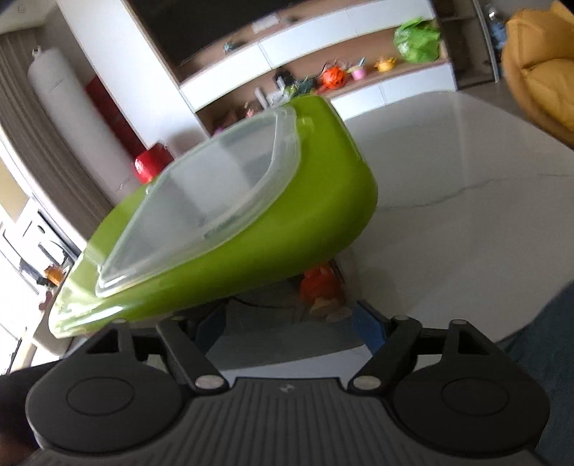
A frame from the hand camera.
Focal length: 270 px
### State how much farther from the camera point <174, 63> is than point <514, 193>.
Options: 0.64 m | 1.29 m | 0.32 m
1.29 m

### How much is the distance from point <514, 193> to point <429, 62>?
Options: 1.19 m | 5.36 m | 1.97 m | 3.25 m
1.97 m

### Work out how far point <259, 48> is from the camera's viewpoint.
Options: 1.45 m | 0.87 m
1.45 m

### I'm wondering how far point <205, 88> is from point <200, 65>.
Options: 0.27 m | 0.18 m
0.27 m

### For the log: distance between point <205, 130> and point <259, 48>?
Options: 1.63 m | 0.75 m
0.75 m

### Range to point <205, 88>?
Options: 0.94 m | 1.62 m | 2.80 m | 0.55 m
1.62 m

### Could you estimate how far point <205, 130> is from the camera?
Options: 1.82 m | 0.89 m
1.82 m

